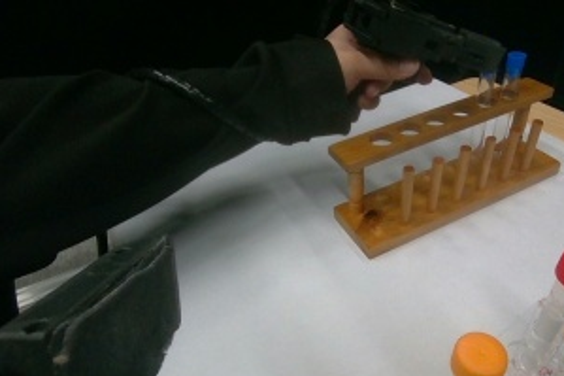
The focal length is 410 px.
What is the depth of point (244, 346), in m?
0.310
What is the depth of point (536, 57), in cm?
144.1
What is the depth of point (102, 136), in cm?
27.5
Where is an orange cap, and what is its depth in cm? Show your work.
Location: (478, 363)
Edge pixels: (451, 361), (506, 361)
Apparent size = 506 − 451 = 55 px
Actual size ≈ 2.1 cm
Distance = focal length × actual size / apparent size = 410 × 2.1 / 55 = 15.7 cm
